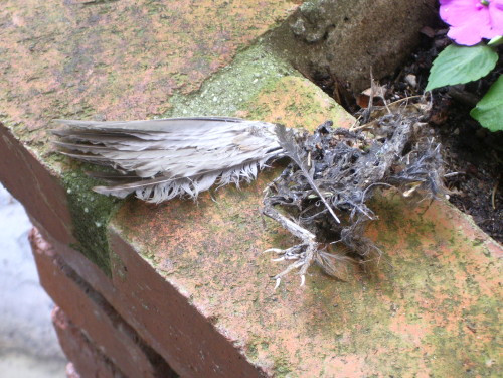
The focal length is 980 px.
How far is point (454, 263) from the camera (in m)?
0.355
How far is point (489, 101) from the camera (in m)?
0.392
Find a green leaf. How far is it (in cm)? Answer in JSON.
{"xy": [461, 66], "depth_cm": 39.8}
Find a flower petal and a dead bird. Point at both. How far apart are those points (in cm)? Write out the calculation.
Flower petal: pixel (469, 32), depth ≈ 40.5 cm
Dead bird: pixel (246, 150), depth ≈ 37.5 cm
Offset in the image plane ≈ 10.5 cm
Depth offset = 40.5 − 37.5 = 3.0 cm
Total distance = √(offset in the image plane² + depth offset²) = √(10.5² + 3.0²) = 10.9 cm
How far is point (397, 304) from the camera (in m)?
0.347
